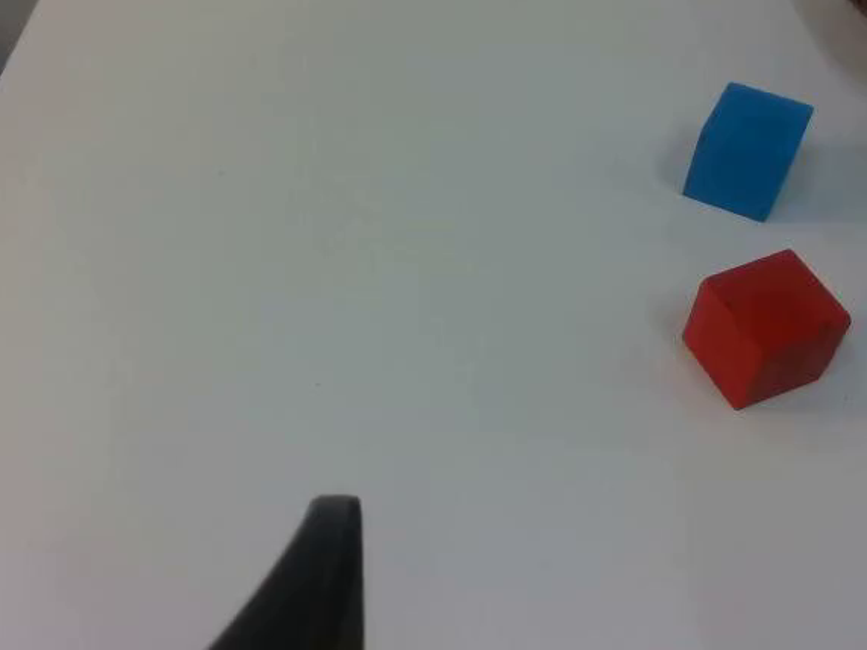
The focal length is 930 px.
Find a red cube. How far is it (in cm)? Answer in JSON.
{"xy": [767, 328], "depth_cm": 42.7}
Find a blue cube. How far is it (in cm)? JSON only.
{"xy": [754, 131], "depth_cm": 51.4}
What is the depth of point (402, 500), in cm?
43.4
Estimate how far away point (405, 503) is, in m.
0.432
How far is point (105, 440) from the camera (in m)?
0.460
